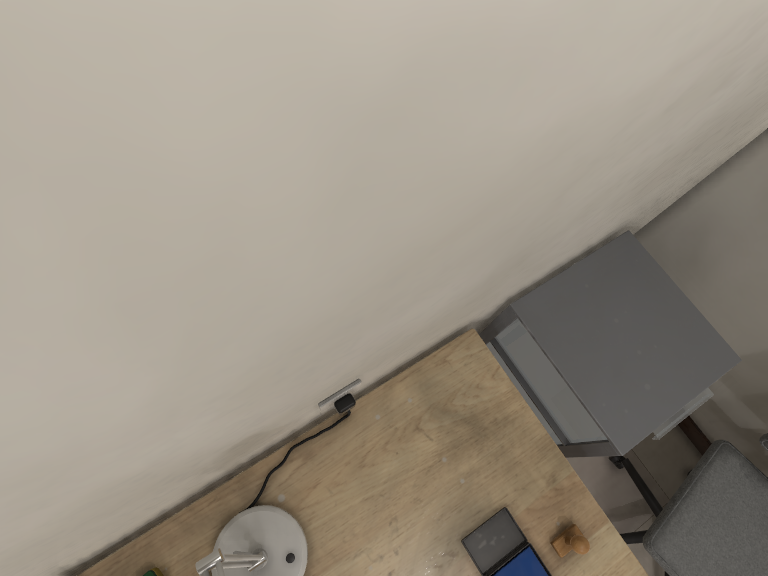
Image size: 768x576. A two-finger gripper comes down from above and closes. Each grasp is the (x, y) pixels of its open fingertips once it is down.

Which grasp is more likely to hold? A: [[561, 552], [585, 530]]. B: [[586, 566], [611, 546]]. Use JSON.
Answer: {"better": "A", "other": "misses"}

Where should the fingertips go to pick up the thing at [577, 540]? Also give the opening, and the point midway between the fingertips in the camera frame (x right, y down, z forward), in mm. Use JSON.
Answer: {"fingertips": [[573, 558], [577, 528]], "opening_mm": 51, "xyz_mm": [353, 471, 853]}

